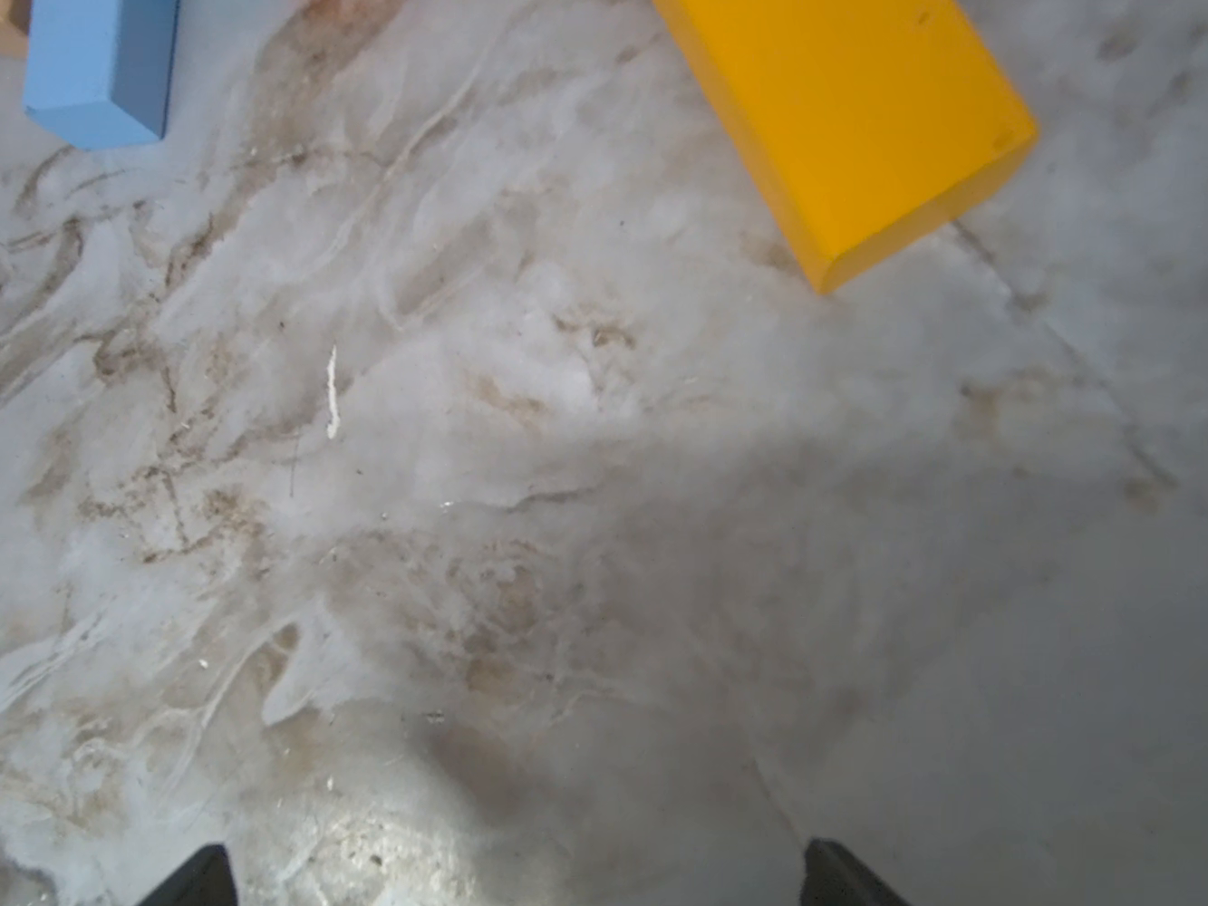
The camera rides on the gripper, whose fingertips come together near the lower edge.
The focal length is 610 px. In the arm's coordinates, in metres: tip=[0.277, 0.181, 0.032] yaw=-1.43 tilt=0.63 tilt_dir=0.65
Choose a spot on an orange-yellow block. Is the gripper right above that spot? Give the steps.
Orange-yellow block: at (853, 122)
Spot straight below the gripper: (560, 831)
Gap right in the picture: about 0.049 m
Gap up in the picture: about 0.105 m
Picture right, in the arm's axes = (cos(yaw), sin(yaw)) = (cos(-1.43), sin(-1.43)) = (0.140, -0.990)
Picture up, in the arm's axes = (-sin(yaw), cos(yaw)) = (0.990, 0.140)
Move = gap right * picture right + gap up * picture up = 0.049 * (0.140, -0.990) + 0.105 * (0.990, 0.140) = (0.111, -0.034) m
New position = tip + move = (0.277, 0.181) + (0.111, -0.034) = (0.388, 0.147) m
Distance to move = sqrt(0.111^2 + (-0.034)^2) = 0.116 m
Lined up (within 0.02 m)? 0.116 >= 0.02, so no
